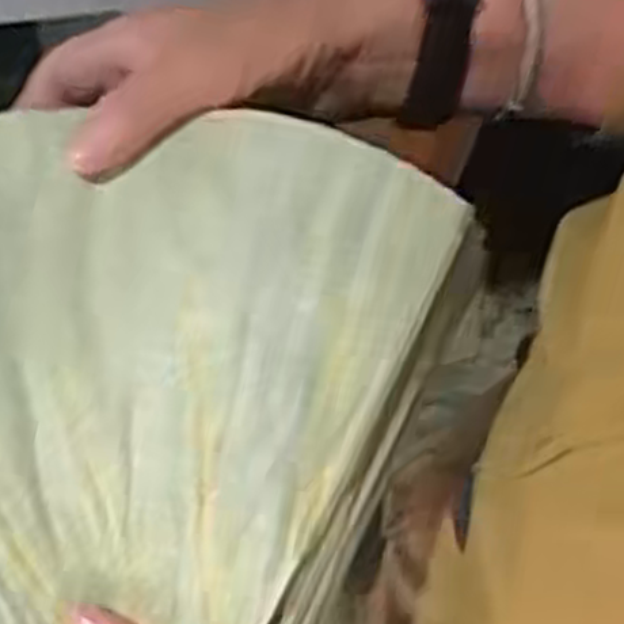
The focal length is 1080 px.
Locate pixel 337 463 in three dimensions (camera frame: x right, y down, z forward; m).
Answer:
(0.009, 0.053, 0.377)

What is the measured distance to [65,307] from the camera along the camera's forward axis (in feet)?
1.261

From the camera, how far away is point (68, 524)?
375mm

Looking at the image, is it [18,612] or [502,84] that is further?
[502,84]

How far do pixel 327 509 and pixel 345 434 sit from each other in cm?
2.7

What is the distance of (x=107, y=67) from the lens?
44.2 centimetres

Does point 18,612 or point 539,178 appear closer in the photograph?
point 18,612

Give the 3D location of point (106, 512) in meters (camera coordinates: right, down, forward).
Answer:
(-0.074, 0.072, 0.376)

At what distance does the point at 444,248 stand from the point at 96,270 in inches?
4.84

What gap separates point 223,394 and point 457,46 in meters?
0.168

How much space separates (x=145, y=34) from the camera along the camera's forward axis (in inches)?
16.52

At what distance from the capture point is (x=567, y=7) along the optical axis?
450 millimetres

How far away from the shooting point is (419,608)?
1.584ft

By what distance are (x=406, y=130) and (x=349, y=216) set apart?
96 mm

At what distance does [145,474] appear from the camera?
1.237 ft

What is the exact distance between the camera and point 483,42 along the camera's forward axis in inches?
17.67

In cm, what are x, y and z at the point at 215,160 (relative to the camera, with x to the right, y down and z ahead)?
(-3.5, -5.2, 39.1)

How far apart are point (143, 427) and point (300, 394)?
0.188ft

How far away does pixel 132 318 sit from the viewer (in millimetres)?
384

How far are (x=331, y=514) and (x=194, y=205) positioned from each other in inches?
4.74

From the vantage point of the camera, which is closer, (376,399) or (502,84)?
(376,399)
